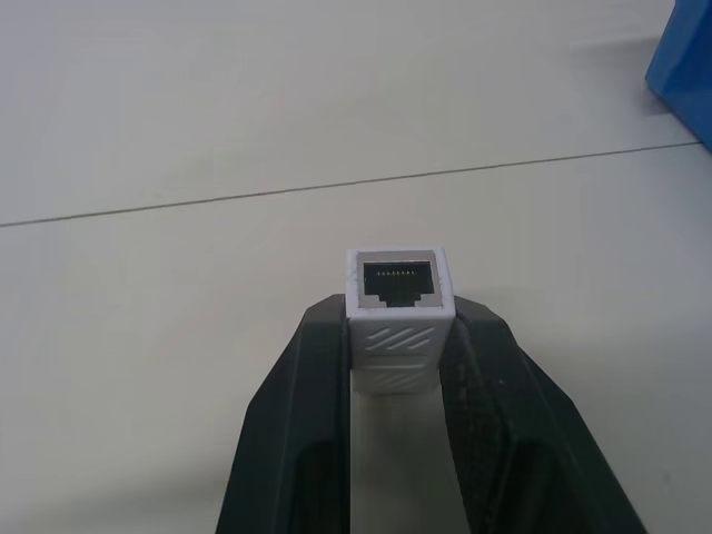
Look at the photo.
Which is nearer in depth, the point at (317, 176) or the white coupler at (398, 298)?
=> the white coupler at (398, 298)
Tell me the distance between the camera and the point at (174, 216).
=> approximately 156 millimetres
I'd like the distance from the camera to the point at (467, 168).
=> approximately 168 millimetres
